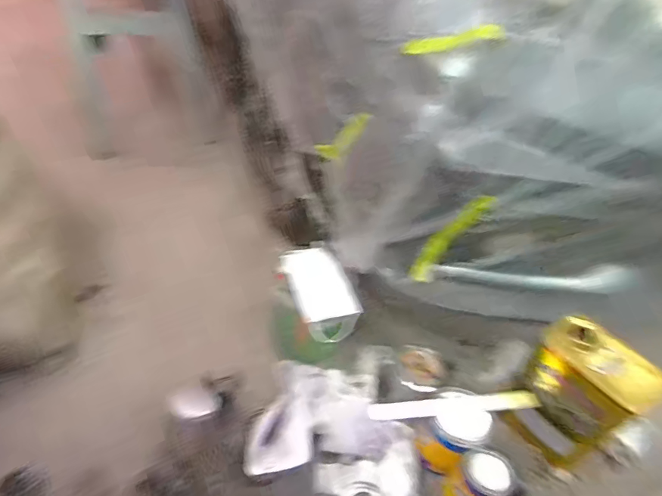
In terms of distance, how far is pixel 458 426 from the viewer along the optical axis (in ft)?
2.25

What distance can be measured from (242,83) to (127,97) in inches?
45.26

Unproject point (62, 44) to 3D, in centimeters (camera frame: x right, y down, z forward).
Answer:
(-112.9, -85.2, 178.2)

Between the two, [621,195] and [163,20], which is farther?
[163,20]

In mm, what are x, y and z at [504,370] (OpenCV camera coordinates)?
(389, 279, 951)

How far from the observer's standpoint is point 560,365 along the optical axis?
704 millimetres

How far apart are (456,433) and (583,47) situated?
0.61 metres

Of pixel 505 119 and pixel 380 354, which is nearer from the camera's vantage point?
pixel 505 119

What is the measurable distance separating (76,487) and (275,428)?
522mm

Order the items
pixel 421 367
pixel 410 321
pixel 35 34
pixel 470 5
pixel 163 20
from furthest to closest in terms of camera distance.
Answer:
1. pixel 163 20
2. pixel 35 34
3. pixel 410 321
4. pixel 421 367
5. pixel 470 5

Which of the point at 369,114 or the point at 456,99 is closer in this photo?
the point at 456,99

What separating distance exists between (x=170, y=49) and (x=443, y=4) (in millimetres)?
1891

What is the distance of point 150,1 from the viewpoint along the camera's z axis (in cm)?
200.6

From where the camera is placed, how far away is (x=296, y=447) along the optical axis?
2.055 ft

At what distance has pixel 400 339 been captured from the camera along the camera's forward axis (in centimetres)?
104.6

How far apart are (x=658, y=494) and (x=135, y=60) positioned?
2.33 m

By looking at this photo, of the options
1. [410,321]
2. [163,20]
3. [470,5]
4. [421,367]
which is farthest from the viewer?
[163,20]

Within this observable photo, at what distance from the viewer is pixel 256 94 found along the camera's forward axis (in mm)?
1010

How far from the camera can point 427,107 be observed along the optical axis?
2.046 feet

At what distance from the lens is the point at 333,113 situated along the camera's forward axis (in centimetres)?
70.4

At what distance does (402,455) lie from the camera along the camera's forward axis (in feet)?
2.42

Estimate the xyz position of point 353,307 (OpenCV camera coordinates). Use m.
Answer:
(0.040, 0.108, 0.755)

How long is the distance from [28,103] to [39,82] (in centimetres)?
10.7
